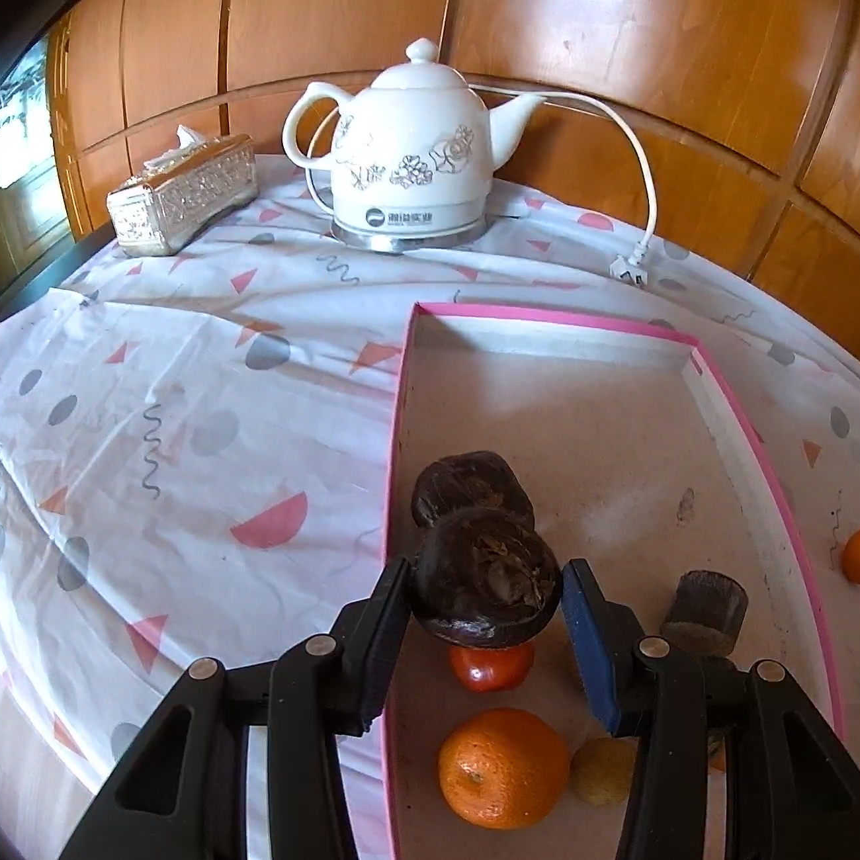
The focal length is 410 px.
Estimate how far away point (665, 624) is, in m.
0.140
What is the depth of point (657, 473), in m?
0.199
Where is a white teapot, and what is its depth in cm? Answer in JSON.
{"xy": [417, 147], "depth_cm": 23.8}
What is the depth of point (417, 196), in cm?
27.0
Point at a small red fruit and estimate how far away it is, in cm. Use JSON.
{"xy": [483, 670], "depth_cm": 11.3}
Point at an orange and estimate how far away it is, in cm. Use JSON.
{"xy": [505, 763], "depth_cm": 8.8}
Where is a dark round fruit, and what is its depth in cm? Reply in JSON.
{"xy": [487, 583], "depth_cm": 10.2}
